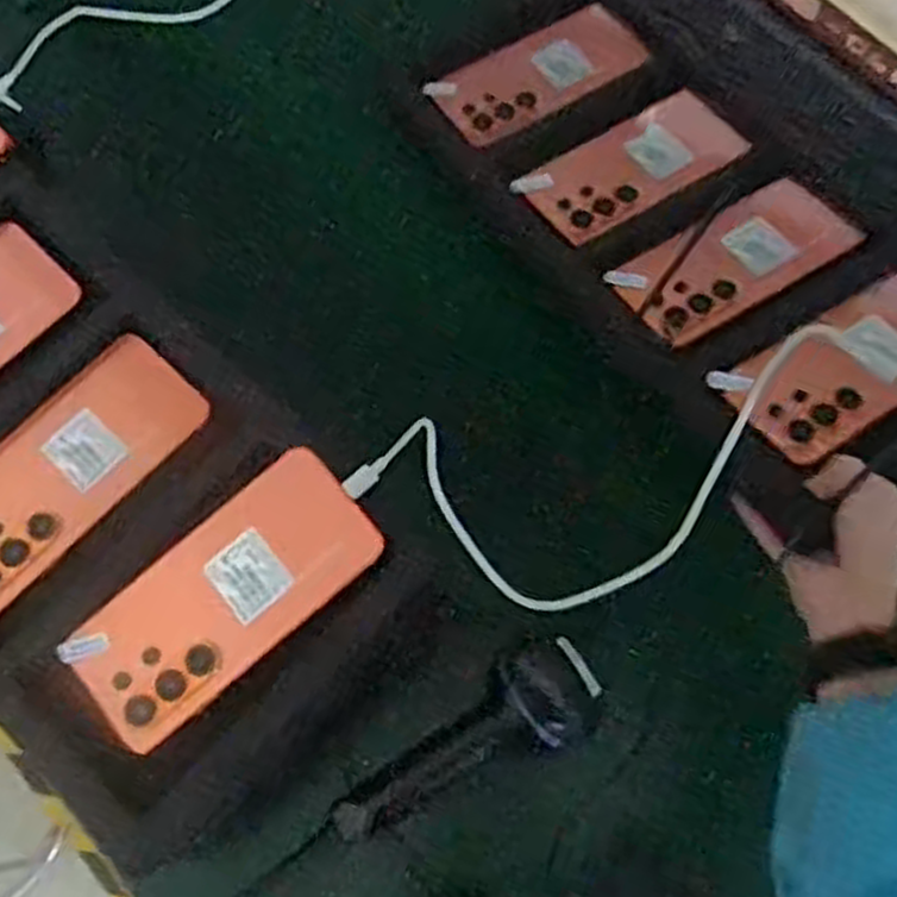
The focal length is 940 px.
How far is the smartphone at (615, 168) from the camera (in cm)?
68.2
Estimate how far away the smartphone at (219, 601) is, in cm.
50.3
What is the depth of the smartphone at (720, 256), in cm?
64.2
